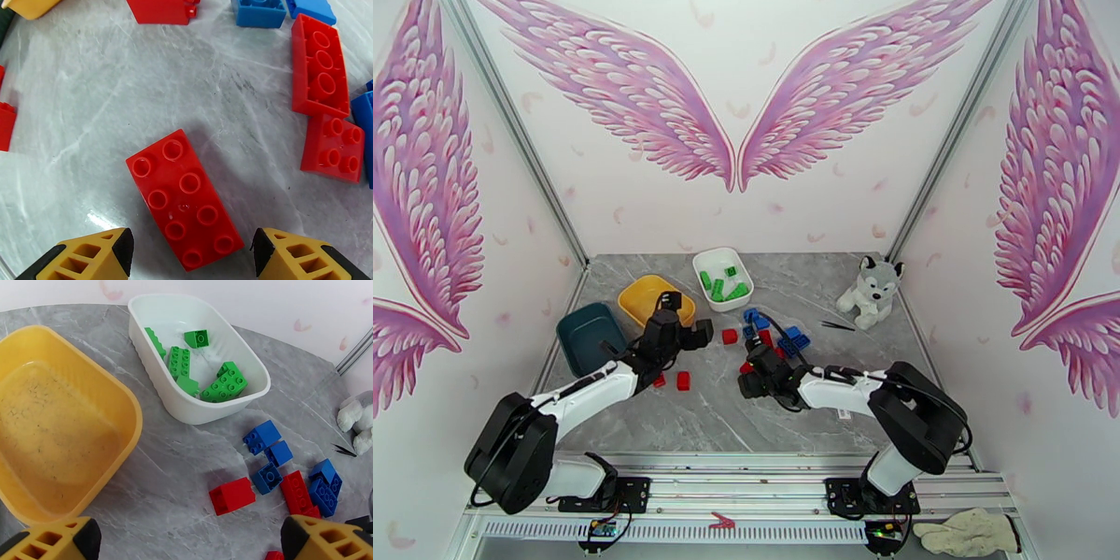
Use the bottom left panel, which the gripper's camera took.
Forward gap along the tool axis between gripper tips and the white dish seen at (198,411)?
That'd be 16.4 centimetres.
